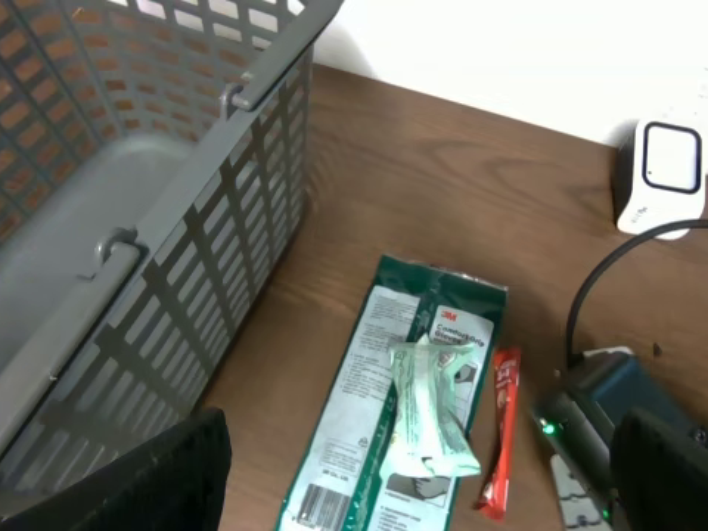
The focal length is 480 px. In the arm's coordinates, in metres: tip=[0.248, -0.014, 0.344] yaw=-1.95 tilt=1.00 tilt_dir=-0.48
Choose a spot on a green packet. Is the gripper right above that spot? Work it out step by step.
Green packet: at (425, 300)
Where the gripper would land: (349, 522)
Error right in the image ≈ 0.062 m
Error up in the image ≈ 0.206 m
Image right, in the arm's axes = (cos(yaw), sin(yaw)) = (cos(-1.95), sin(-1.95)) = (-0.370, -0.929)
Image up, in the arm's axes = (-sin(yaw), cos(yaw)) = (0.929, -0.370)
Move = error right × image right + error up × image up = 0.062 × (-0.370, -0.929) + 0.206 × (0.929, -0.370) = (0.168, -0.134) m
Target = tip + move = (0.248, -0.014) + (0.168, -0.134) = (0.416, -0.148) m
Distance to move = √(0.168² + (-0.134)²) = 0.215 m
Lined up (within 0.02 m)? 0.215 ≥ 0.02, so no
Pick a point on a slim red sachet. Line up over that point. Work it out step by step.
Slim red sachet: at (491, 503)
Where the gripper would land: (349, 522)
Error right in the image ≈ 0.117 m
Error up in the image ≈ 0.015 m
Image right, in the arm's axes = (cos(yaw), sin(yaw)) = (cos(-1.95), sin(-1.95)) = (-0.370, -0.929)
Image up, in the arm's axes = (-sin(yaw), cos(yaw)) = (0.929, -0.370)
Move = error right × image right + error up × image up = 0.117 × (-0.370, -0.929) + 0.015 × (0.929, -0.370) = (-0.029, -0.114) m
Target = tip + move = (0.248, -0.014) + (-0.029, -0.114) = (0.219, -0.128) m
Distance to move = √((-0.029)² + (-0.114)²) = 0.118 m
Lined up before the move (within 0.02 m)? 0.118 ≥ 0.02, so no
